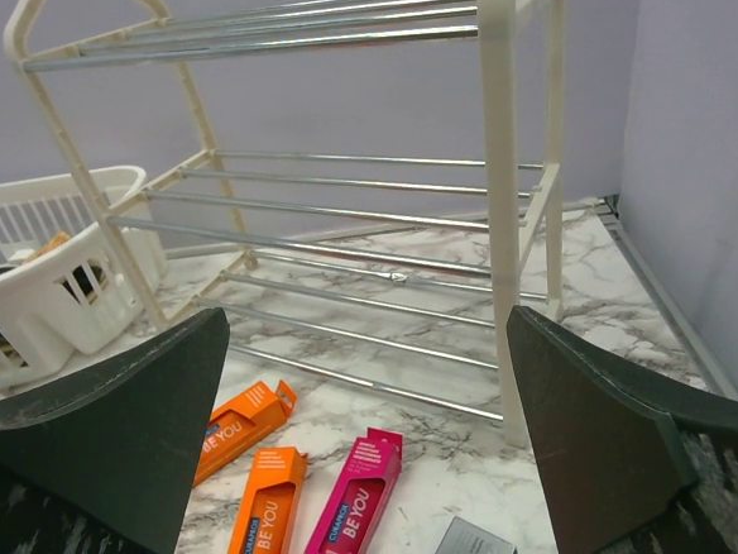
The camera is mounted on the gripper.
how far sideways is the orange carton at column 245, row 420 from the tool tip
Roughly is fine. 5 inches to the left.
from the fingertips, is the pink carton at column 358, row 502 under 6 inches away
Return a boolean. False
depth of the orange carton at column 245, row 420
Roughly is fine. About 19 inches.
